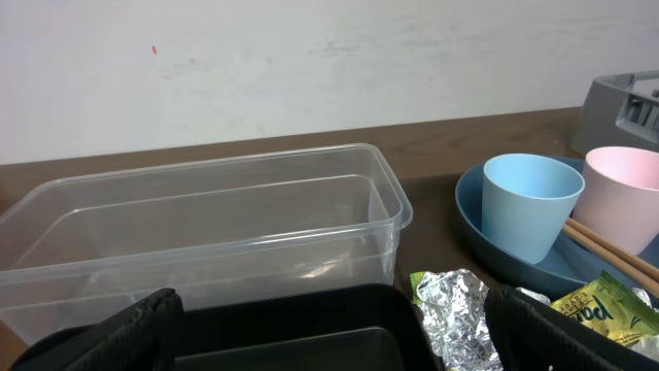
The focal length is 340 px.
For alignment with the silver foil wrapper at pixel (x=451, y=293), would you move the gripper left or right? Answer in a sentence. The silver foil wrapper at pixel (x=451, y=293) is positioned to the gripper's right.
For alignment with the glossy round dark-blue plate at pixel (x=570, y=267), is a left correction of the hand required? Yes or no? No.
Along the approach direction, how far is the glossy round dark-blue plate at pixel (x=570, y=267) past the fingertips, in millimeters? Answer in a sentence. The gripper's remaining advance to be level with the glossy round dark-blue plate at pixel (x=570, y=267) is 168 mm.
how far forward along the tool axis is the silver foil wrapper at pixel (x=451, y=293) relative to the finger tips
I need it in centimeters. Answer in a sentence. The forward distance from the fingertips along the gripper's pointing direction to the silver foil wrapper at pixel (x=451, y=293) is 12.8 cm.
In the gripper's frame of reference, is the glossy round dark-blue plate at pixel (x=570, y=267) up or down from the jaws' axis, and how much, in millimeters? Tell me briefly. Shift 127 mm down.
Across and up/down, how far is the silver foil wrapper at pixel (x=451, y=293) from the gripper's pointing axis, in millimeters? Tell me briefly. Move 94 mm right and 118 mm down.
